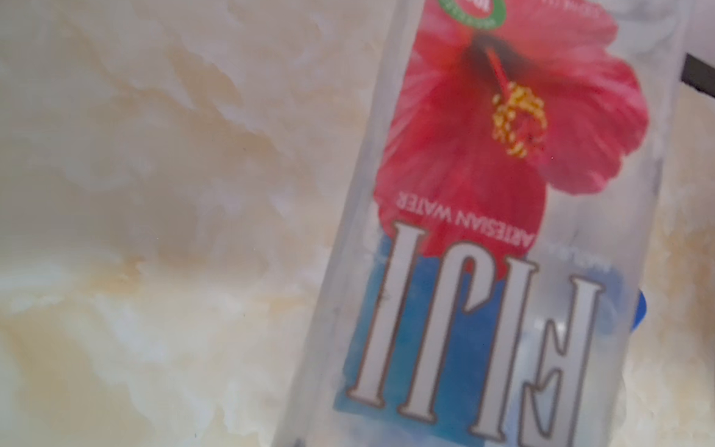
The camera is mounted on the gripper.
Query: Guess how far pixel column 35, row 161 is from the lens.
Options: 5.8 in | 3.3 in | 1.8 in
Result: 5.8 in
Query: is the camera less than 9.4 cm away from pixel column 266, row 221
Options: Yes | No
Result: No
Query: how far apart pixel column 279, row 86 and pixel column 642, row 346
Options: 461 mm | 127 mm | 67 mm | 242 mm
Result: 242 mm
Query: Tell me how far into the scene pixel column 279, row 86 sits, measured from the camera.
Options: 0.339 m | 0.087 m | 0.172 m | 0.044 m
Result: 0.172 m
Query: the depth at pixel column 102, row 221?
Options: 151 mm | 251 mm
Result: 151 mm
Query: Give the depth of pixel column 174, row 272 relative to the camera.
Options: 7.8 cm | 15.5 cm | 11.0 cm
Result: 15.5 cm
